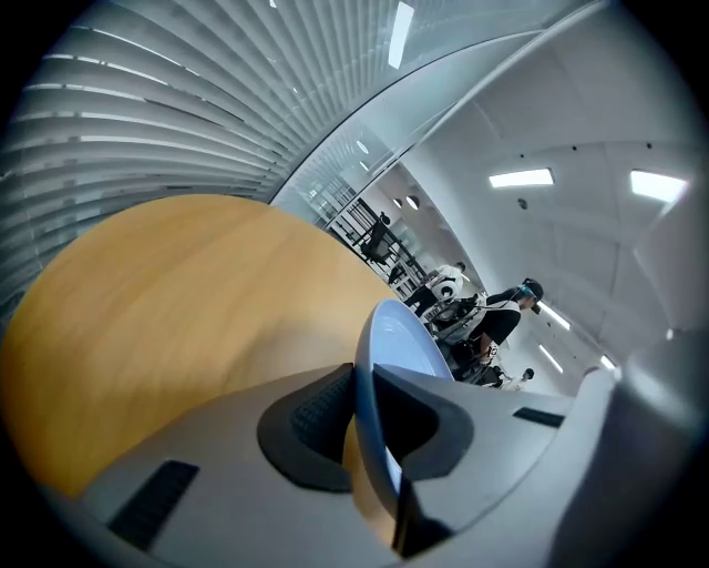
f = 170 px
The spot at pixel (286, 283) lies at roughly 247 millimetres from the camera.
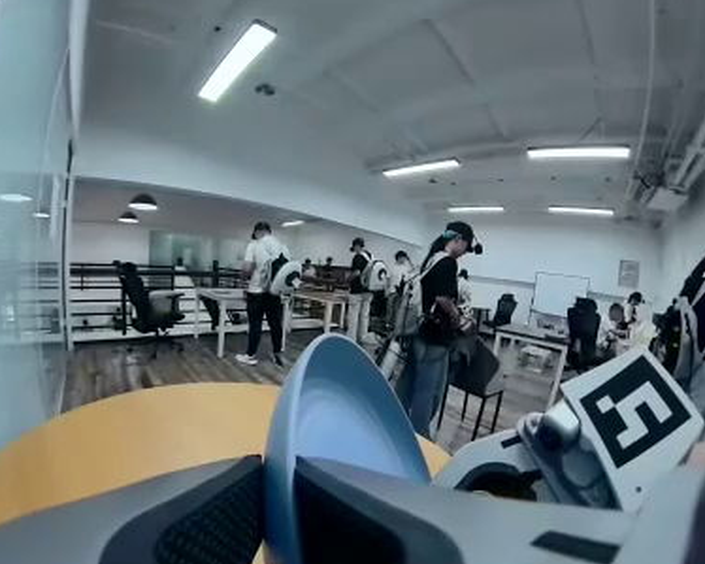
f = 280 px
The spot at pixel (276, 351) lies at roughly 3140 millimetres from the camera.
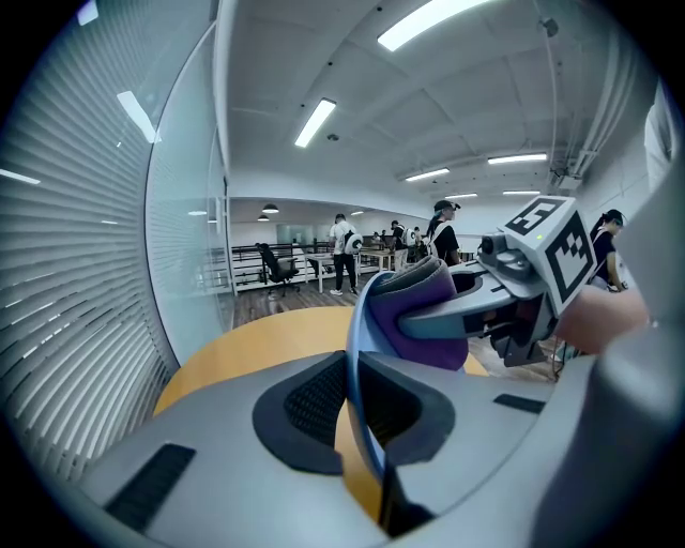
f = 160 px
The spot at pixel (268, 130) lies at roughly 2515 millimetres from the camera.
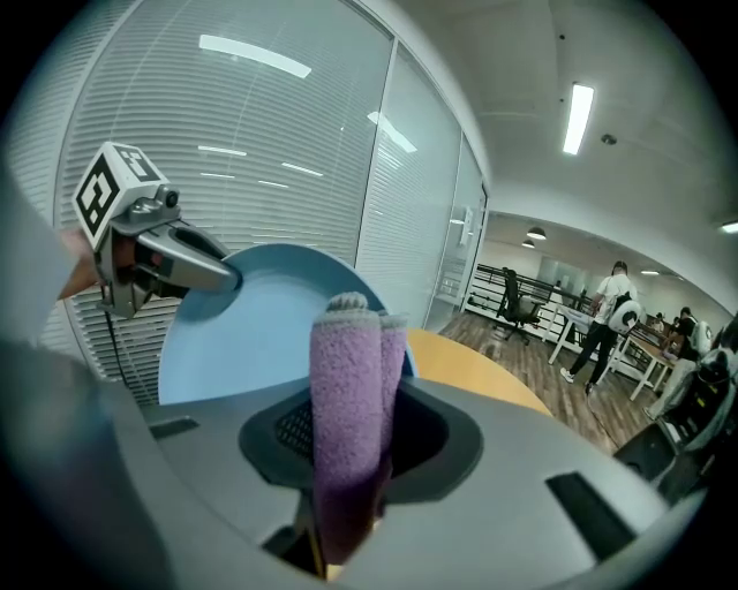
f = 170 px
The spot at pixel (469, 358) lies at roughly 577 millimetres from the camera.
